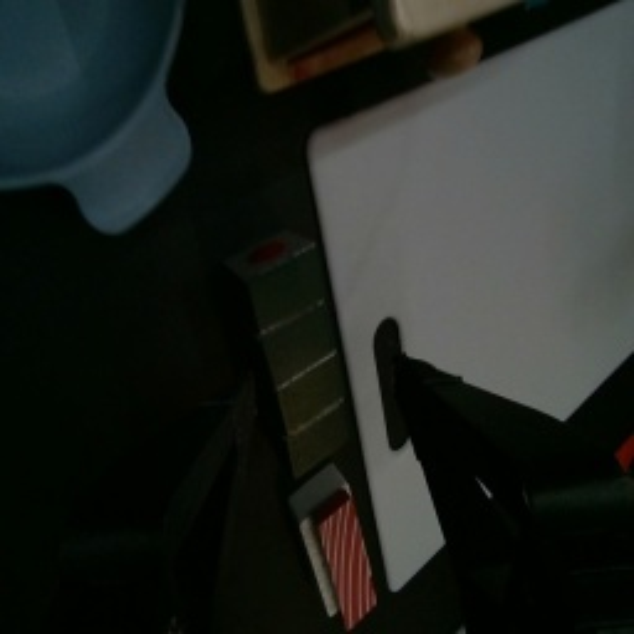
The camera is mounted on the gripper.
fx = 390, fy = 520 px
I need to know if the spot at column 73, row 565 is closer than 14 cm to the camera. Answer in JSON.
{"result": true}
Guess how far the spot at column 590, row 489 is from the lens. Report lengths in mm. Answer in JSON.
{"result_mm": 72}
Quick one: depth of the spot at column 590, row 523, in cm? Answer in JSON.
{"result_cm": 7.2}
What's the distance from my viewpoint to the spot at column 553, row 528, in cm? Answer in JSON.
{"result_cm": 7.1}
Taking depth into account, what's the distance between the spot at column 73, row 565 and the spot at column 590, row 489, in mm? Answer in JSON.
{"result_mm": 95}
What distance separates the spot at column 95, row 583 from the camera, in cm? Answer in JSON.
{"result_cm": 6.9}
